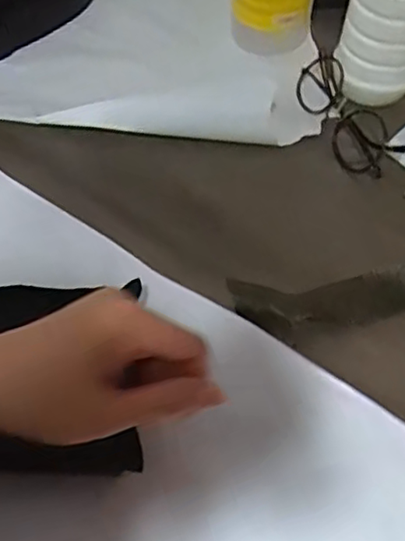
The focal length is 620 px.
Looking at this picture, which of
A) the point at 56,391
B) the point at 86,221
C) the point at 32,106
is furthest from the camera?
the point at 32,106

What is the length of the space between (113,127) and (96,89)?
0.090 metres

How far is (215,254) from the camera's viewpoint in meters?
0.534

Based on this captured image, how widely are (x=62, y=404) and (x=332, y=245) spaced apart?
321 millimetres

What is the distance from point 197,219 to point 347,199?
0.135 meters

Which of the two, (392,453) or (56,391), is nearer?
(56,391)

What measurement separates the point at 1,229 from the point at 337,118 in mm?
318

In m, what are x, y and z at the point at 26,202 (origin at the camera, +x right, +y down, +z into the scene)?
(-0.153, -0.059, 0.538)

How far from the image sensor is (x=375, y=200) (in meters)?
0.557

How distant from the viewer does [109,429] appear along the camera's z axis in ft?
0.980

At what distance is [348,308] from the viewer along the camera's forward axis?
477 mm

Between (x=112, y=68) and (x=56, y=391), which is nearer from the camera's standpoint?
(x=56, y=391)

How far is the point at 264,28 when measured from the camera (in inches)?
24.66

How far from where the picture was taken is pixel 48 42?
2.133ft

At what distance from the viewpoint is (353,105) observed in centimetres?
58.3

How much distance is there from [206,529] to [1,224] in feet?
1.000

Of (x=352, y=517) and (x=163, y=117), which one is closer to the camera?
(x=352, y=517)

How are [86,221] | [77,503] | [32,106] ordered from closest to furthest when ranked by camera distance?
[77,503], [86,221], [32,106]

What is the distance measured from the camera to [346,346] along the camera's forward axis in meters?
0.465

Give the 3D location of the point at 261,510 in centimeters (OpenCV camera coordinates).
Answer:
(3.9, 15.9, 39.6)

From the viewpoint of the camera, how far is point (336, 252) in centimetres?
54.3

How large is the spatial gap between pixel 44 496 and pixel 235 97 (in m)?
0.377

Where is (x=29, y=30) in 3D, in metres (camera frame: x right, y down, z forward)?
(-0.174, -0.240, 0.641)
